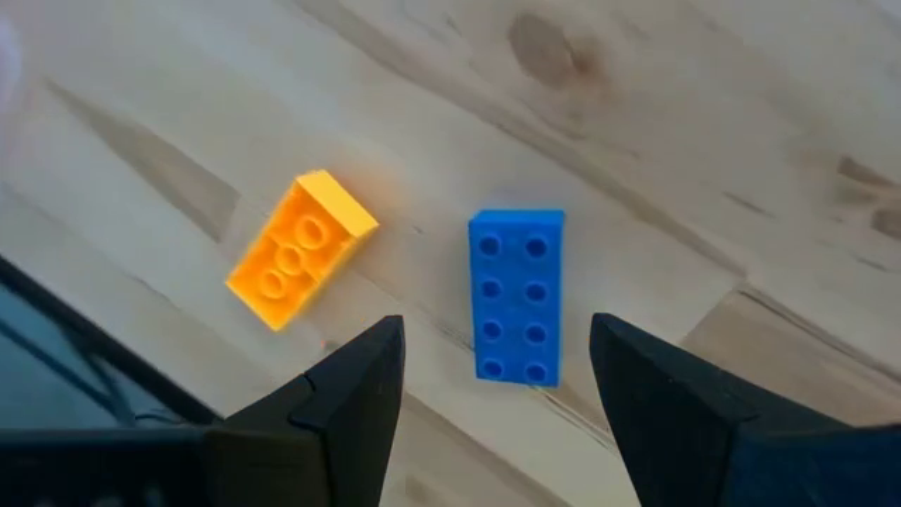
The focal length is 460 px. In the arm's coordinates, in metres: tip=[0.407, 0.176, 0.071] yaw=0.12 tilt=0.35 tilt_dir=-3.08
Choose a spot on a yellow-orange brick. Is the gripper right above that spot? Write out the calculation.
Yellow-orange brick: pixel (300, 249)
Going straight down, the gripper lands at: (540, 264)
Error right in the picture ≈ -0.091 m
Error up in the picture ≈ -0.003 m
Picture right, in the arm's axes = (cos(yaw), sin(yaw)) = (cos(0.12), sin(0.12)) = (0.993, 0.120)
Picture up, in the arm's axes = (-sin(yaw), cos(yaw)) = (-0.120, 0.993)
Move = error right × picture right + error up × picture up = -0.091 × (0.993, 0.120) + (-0.003) × (-0.120, 0.993) = (-0.090, -0.014) m
Goal = tip + move = (0.407, 0.176) + (-0.090, -0.014) = (0.317, 0.162) m
Length of the move = √((-0.090)² + (-0.014)²) = 0.091 m
Lined up (within 0.02 m)? 0.091 ≥ 0.02, so no
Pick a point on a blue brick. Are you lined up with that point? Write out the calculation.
Blue brick: pixel (514, 295)
Going straight down, the gripper lands at: (540, 264)
Error right in the picture ≈ -0.008 m
Error up in the picture ≈ -0.012 m
Picture right, in the arm's axes = (cos(yaw), sin(yaw)) = (cos(0.12), sin(0.12)) = (0.993, 0.120)
Picture up, in the arm's axes = (-sin(yaw), cos(yaw)) = (-0.120, 0.993)
Move = error right × picture right + error up × picture up = -0.008 × (0.993, 0.120) + (-0.012) × (-0.120, 0.993) = (-0.007, -0.013) m
Goal = tip + move = (0.407, 0.176) + (-0.007, -0.013) = (0.400, 0.163) m
Length of the move = √((-0.007)² + (-0.013)²) = 0.015 m
Lined up (within 0.02 m)? 0.015 < 0.02, so yes
